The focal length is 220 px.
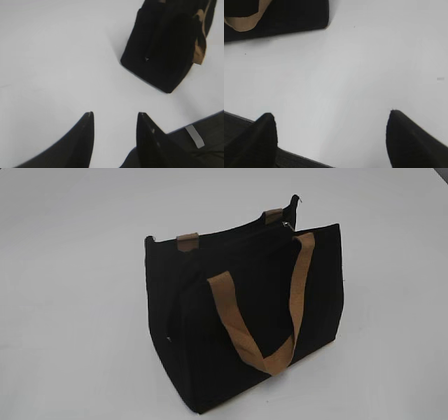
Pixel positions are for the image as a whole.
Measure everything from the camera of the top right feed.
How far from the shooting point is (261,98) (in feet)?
1.082

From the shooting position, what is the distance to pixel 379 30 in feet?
1.253

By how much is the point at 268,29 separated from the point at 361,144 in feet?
0.737

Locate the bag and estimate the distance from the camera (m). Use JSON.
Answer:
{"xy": [279, 8], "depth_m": 0.335}

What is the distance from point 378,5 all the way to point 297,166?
0.915 meters

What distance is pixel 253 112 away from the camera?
0.321 meters

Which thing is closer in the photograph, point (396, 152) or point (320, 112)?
point (396, 152)

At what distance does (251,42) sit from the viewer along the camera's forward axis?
0.370 metres

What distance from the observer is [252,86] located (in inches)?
13.31

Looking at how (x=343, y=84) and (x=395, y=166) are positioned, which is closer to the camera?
(x=395, y=166)

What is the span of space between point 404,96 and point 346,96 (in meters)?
0.085

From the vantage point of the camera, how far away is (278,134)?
12.14 inches

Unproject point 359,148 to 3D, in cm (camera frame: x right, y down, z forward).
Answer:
(3.2, 8.6, 30.2)

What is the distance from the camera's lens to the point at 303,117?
1.044 ft

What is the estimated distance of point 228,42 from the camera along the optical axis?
1.215 feet

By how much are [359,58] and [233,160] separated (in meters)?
0.300

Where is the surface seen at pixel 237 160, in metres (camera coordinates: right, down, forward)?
(-0.033, 0.026, 0.076)

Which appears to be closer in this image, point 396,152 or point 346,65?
point 396,152
